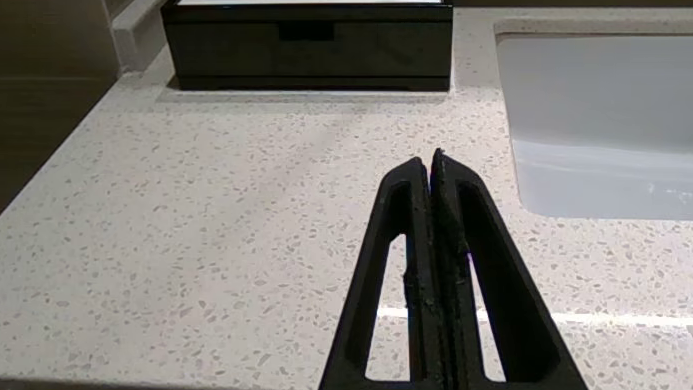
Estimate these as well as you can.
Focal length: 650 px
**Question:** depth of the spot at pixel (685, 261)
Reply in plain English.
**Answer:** Estimated at 334 mm.

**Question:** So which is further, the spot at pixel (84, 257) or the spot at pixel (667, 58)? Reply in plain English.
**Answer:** The spot at pixel (667, 58), I'd say.

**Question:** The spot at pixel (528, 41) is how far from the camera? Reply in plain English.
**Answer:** I'd estimate 615 mm.

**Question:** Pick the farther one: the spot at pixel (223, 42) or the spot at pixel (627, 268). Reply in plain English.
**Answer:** The spot at pixel (223, 42) is farther.

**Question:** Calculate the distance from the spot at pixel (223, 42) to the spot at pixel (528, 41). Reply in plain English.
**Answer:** About 290 mm apart.

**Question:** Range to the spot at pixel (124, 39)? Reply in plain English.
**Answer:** 539 mm from the camera.

